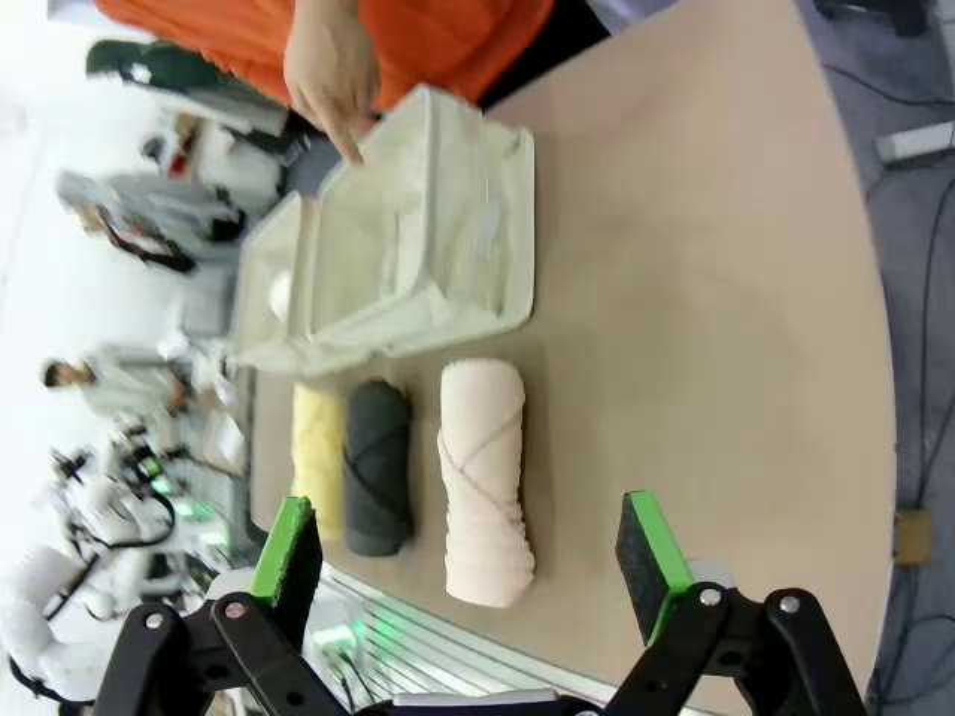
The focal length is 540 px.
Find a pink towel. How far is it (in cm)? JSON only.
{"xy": [488, 560], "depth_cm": 44.4}
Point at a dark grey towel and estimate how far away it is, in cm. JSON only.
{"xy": [379, 409], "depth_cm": 61.2}
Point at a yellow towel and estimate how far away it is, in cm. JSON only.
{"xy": [320, 410], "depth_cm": 74.1}
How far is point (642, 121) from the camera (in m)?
0.430
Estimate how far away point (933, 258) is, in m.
0.833
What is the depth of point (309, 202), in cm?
68.6
